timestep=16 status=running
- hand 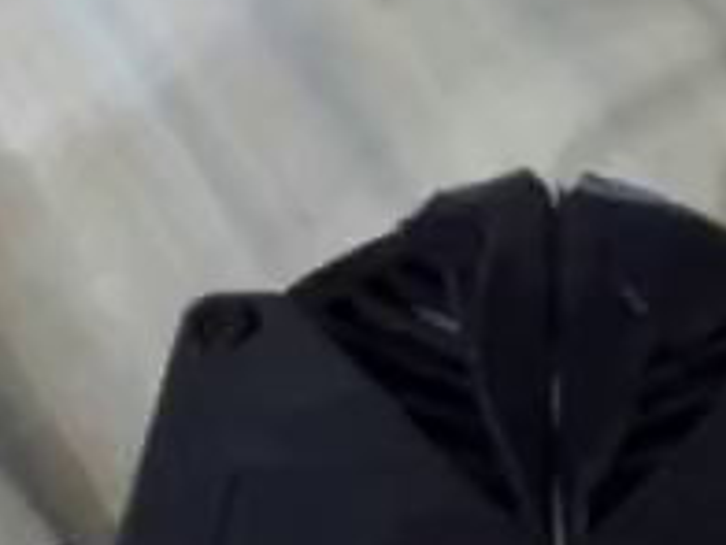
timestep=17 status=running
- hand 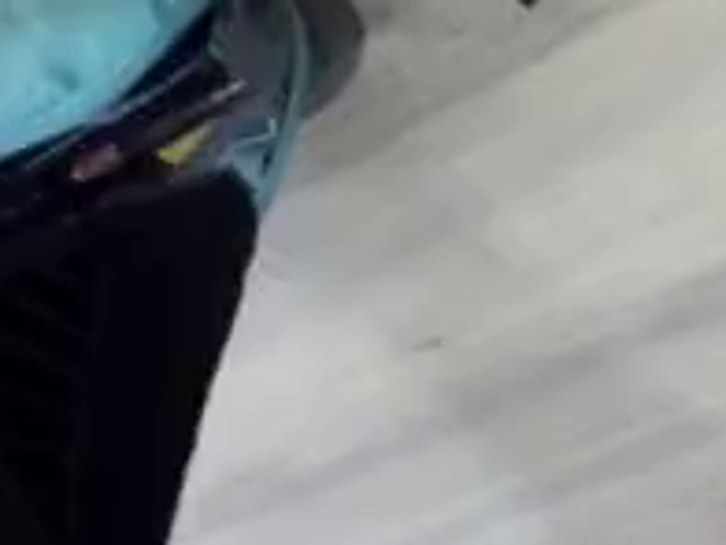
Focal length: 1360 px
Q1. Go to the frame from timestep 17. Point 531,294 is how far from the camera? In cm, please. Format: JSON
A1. {"result_cm": 47}

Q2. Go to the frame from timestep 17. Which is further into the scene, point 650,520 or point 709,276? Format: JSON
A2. {"result": "point 650,520"}

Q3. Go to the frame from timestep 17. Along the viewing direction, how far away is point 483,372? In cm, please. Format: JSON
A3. {"result_cm": 50}

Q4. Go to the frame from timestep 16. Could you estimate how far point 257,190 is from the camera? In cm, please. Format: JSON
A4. {"result_cm": 43}

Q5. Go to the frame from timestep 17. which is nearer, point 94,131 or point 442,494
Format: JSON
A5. {"result": "point 94,131"}

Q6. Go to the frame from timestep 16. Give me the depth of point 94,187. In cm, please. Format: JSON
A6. {"result_cm": 46}

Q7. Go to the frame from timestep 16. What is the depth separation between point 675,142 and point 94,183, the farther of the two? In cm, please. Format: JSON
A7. {"result_cm": 8}

